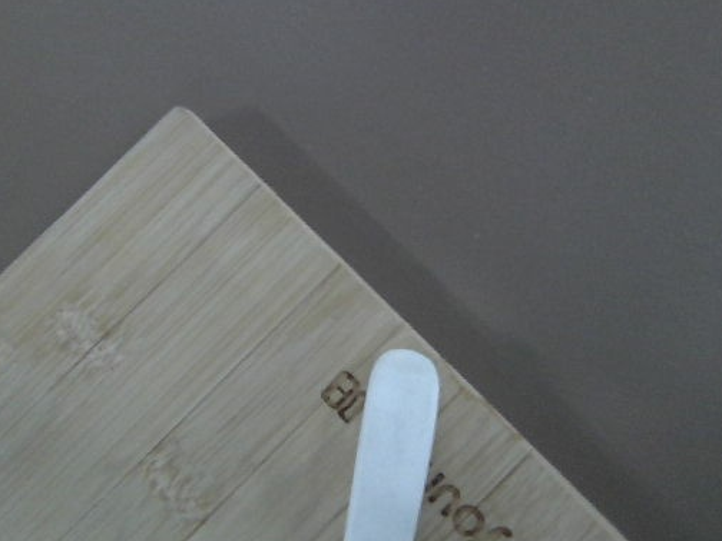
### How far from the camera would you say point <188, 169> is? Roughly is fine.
That's 18 centimeters.

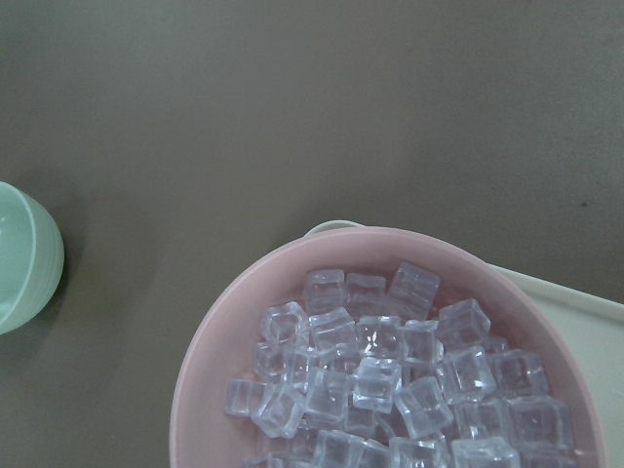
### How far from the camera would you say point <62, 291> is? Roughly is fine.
That's 41 centimeters.

